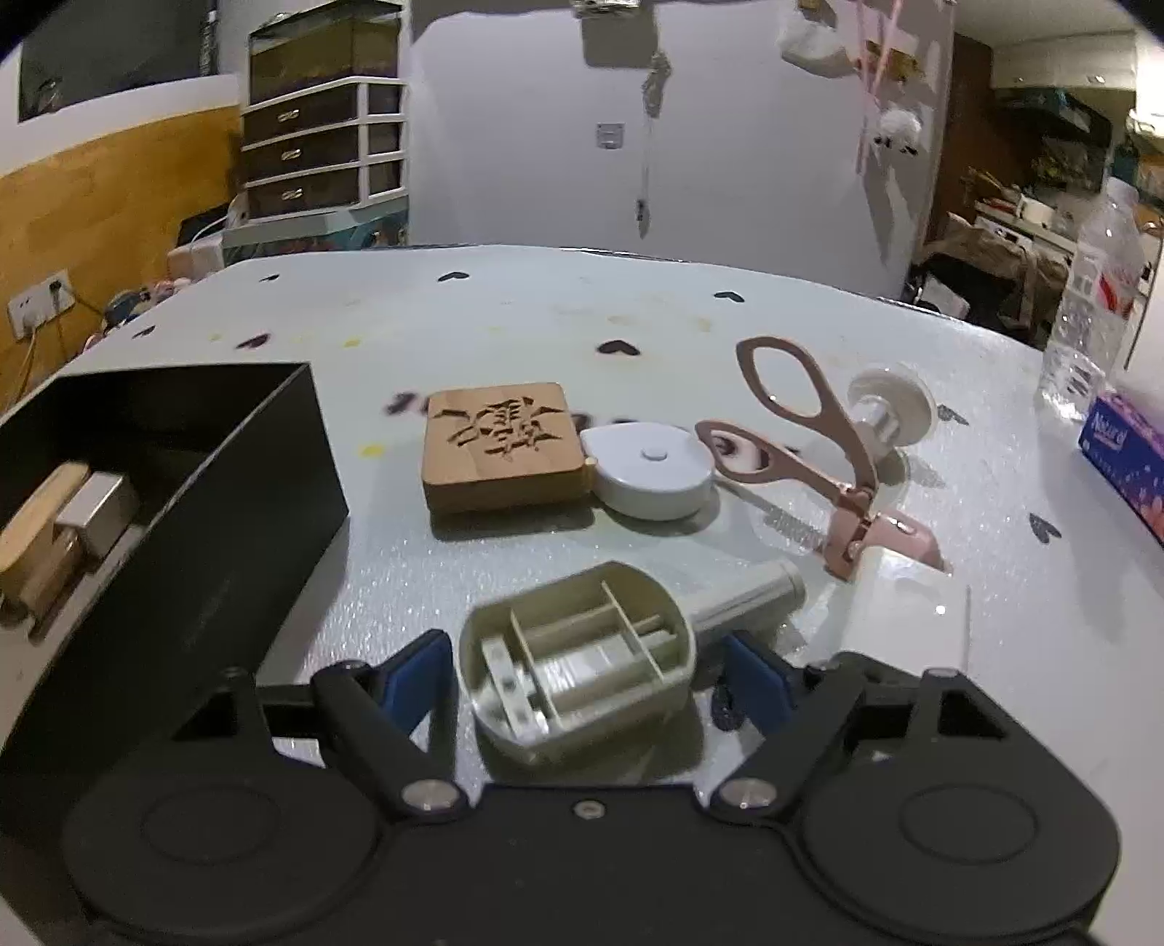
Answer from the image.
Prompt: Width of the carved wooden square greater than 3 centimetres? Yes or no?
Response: yes

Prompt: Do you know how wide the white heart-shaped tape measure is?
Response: 4.9 centimetres

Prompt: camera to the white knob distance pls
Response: 23.6 centimetres

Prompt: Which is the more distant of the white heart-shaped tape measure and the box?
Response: the white heart-shaped tape measure

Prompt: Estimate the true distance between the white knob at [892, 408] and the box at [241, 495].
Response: 27.5 centimetres

